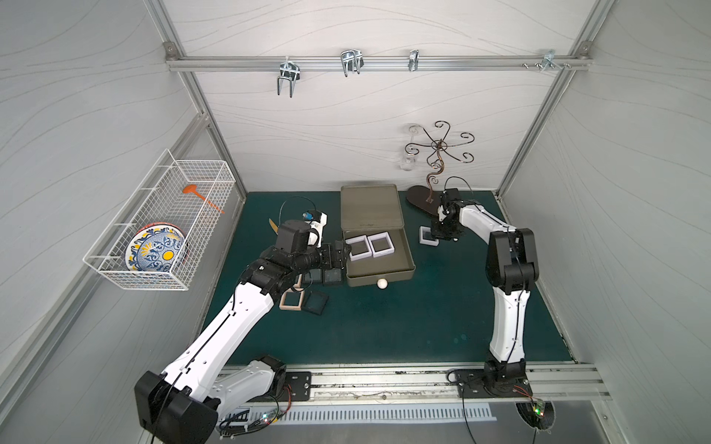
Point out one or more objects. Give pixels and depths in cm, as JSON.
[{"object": "blue yellow patterned plate", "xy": [154, 246], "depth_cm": 63.3}, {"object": "orange plastic spoon", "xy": [190, 188], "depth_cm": 79.9}, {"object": "metal hook", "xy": [548, 57], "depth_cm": 78.0}, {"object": "white wire basket", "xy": [160, 236], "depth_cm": 63.3}, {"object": "metal single hook", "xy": [413, 65], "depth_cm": 79.2}, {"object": "aluminium top rail", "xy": [173, 63], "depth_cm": 78.6}]
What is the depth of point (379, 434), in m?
0.688
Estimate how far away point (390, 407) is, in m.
0.721
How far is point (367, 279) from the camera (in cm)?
76.9
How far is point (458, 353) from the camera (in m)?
0.824
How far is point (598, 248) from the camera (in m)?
0.764
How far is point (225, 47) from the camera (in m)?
0.812
